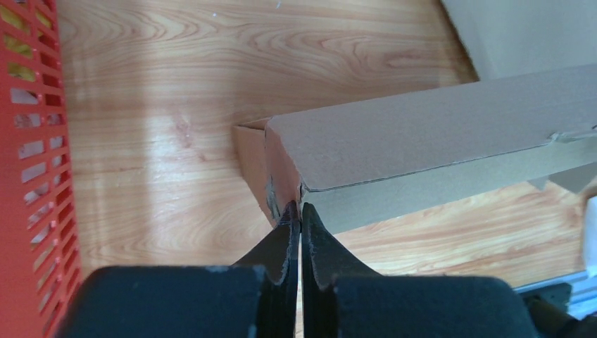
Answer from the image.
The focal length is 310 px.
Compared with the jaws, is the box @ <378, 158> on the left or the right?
Right
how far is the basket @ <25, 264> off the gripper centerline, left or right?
6.6 inches left
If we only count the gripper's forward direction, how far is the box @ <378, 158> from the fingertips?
0.9 inches
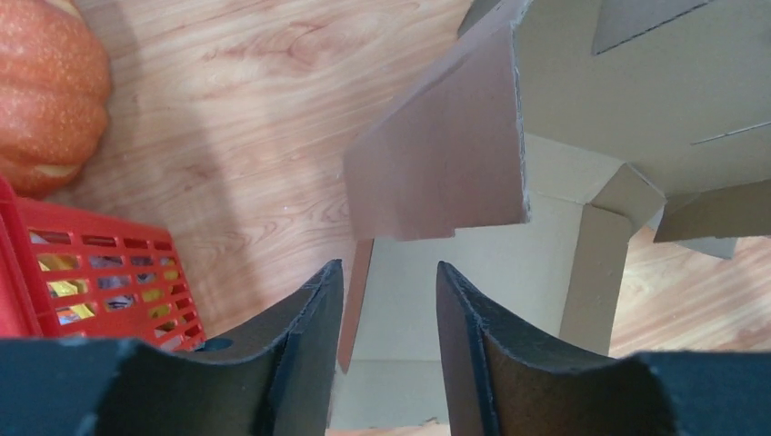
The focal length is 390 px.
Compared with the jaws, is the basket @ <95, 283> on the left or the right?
Left
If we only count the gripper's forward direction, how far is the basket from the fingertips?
1.7 inches
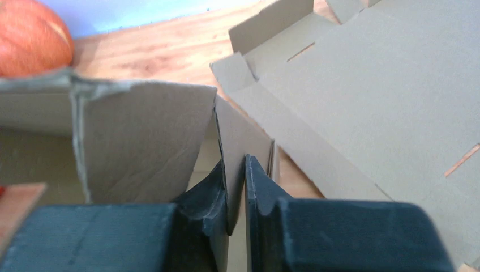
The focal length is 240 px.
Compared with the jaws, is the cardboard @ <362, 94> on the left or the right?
Right
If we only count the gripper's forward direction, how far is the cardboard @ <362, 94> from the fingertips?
6.8 inches
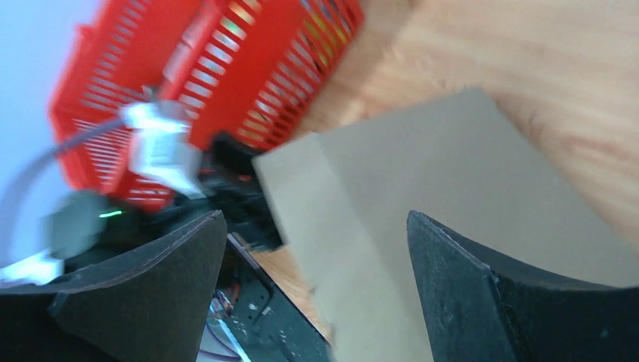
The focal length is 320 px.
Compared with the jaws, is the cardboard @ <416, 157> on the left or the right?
Right
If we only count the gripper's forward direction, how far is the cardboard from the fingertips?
4.6 inches
